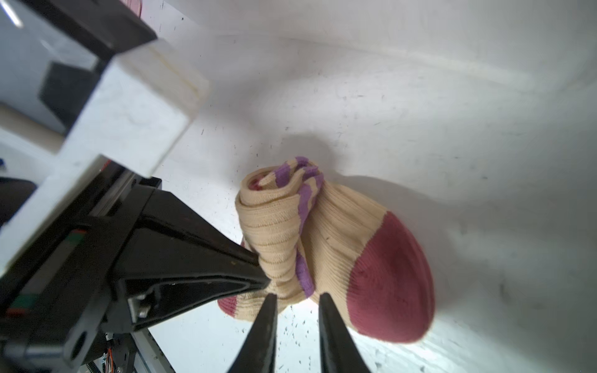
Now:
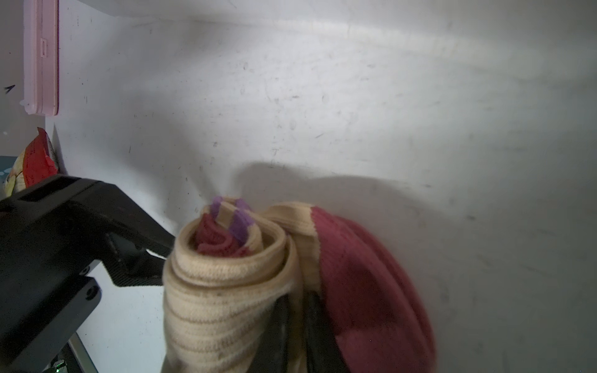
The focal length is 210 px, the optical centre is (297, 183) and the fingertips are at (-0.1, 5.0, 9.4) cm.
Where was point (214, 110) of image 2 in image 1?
[288, 103]
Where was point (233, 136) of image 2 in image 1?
[304, 123]
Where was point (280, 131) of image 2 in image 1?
[345, 120]
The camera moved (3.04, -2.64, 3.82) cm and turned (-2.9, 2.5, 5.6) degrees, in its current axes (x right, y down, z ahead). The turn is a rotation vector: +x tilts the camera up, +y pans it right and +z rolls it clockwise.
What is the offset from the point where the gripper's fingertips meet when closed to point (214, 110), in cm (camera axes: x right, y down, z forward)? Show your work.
Same point in image 1: (288, 103)
Lens distortion: small
Without the rotation = (288, 103) rotated by (2.9, -2.5, -5.6) degrees = (270, 92)
Shift in x = 270 - 214 = 56 px
Pixels from centre = 270 - 297 = -27 px
Depth = (focal length * move right - pixels from centre * move ahead) / shift = (210 * 3.04 - (-27) * 3.82) / 56 = (638.4 - (-103.14)) / 56 = 741.54 / 56 = 13.2 cm
Right of the camera ≈ -5.2 cm
Down from the camera ≈ -4.3 cm
Offset = (right, down, depth) - fingertips = (-5.2, -4.3, 13.2) - (-0.1, 5.0, 9.4) = (-5.1, -9.3, 3.8) cm
Would the fingertips close on that exact spot? no
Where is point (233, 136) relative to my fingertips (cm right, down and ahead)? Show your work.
Same point in image 1: (304, 123)
Lens distortion: small
Without the rotation = (304, 123) rotated by (2.9, -2.5, -5.6) degrees = (288, 111)
Shift in x = 288 - 233 = 55 px
Pixels from centre = 288 - 297 = -9 px
Depth = (focal length * move right - pixels from centre * move ahead) / shift = (210 * 3.04 - (-9) * 3.82) / 55 = (638.4 - (-34.38)) / 55 = 672.78 / 55 = 12.2 cm
Right of the camera ≈ -3.7 cm
Down from the camera ≈ -2.5 cm
Offset = (right, down, depth) - fingertips = (-3.7, -2.5, 12.2) - (-0.1, 5.0, 9.4) = (-3.6, -7.5, 2.8) cm
Would the fingertips close on that exact spot? no
